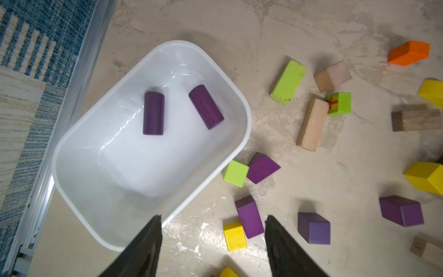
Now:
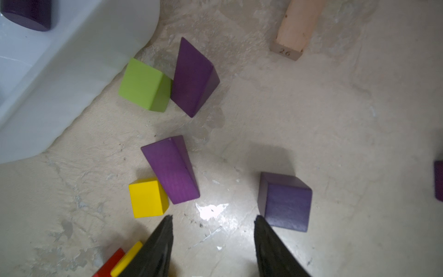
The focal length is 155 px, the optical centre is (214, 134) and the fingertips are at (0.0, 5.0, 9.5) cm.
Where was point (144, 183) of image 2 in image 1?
[234, 228]
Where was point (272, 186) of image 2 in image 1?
[310, 222]
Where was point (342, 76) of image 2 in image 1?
[332, 158]
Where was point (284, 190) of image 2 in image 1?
[316, 224]
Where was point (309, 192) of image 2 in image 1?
[329, 223]
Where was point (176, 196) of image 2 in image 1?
[251, 233]
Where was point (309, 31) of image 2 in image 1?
[316, 140]
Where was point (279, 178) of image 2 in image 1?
[310, 216]
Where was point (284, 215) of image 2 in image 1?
[318, 237]
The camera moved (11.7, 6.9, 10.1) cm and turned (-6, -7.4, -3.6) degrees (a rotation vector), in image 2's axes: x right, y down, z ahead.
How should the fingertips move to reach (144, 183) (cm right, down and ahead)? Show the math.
Match in image 1: (234, 228)
Lens distortion: small
Corrected for the turn = (234, 228) rotated by (6, 7.4, 3.6) degrees = (248, 210)
Shift in x = 248 - 144 = 104 px
Pixels from centre = 248 - 214 = 34 px
Depth = (focal length * move right - pixels from centre * move ahead) / shift = (155 * 11.7 - 34 * 10.1) / 104 = (1813.5 - 343.4) / 104 = 1470.1 / 104 = 14.1 cm
Right of the camera: about -6.3 cm
Down from the camera: about 4.2 cm
From the fingertips = (right, down, depth) - fingertips = (-6.3, 4.2, 14.1) - (0.0, 5.0, 9.5) = (-6.3, -0.8, 4.6) cm
Between the fingers? no
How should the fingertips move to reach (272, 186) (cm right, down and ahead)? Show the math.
Match in image 1: (310, 222)
Lens distortion: small
Corrected for the turn = (310, 222) rotated by (6, 7.4, 3.6) degrees = (328, 215)
Shift in x = 328 - 272 = 56 px
Pixels from centre = 328 - 214 = 114 px
Depth = (focal length * move right - pixels from centre * move ahead) / shift = (155 * 11.7 - 114 * 10.1) / 56 = (1813.5 - 1151.4) / 56 = 662.1 / 56 = 11.8 cm
Right of the camera: about 4.4 cm
Down from the camera: about 3.7 cm
From the fingertips = (right, down, depth) - fingertips = (4.4, 3.7, 11.8) - (0.0, 5.0, 9.5) = (4.4, -1.3, 2.3) cm
Between the fingers? no
